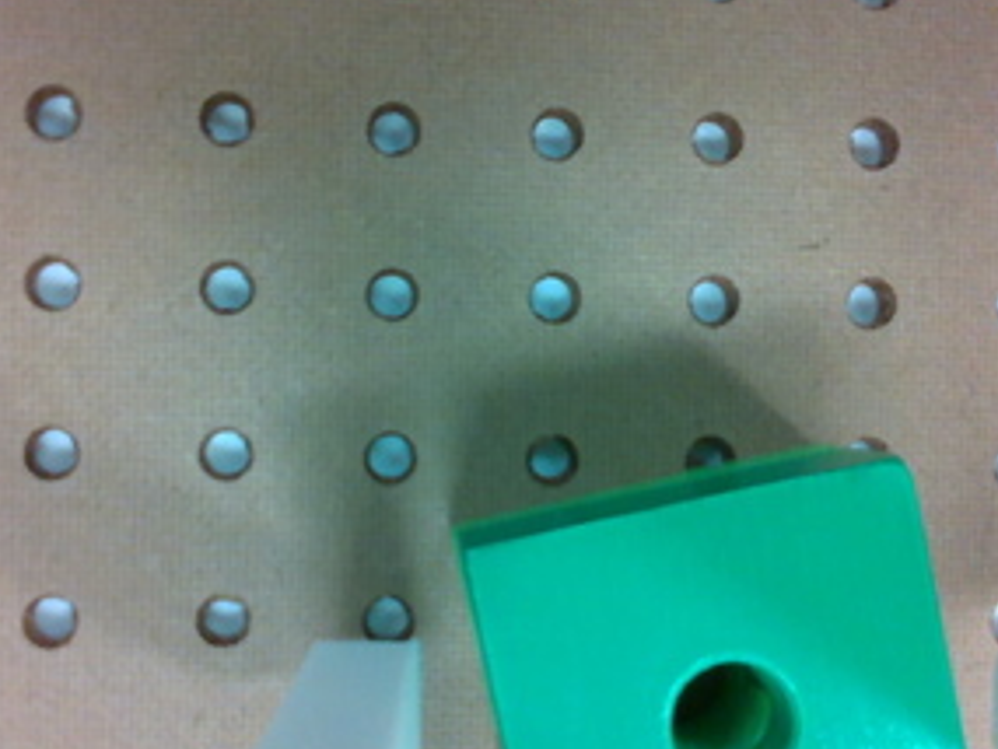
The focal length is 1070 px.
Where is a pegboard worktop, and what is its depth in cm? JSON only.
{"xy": [439, 190], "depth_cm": 16.6}
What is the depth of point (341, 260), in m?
0.165
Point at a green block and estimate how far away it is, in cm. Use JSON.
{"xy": [719, 645], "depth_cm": 13.9}
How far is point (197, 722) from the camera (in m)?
0.164
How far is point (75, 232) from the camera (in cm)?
16.2
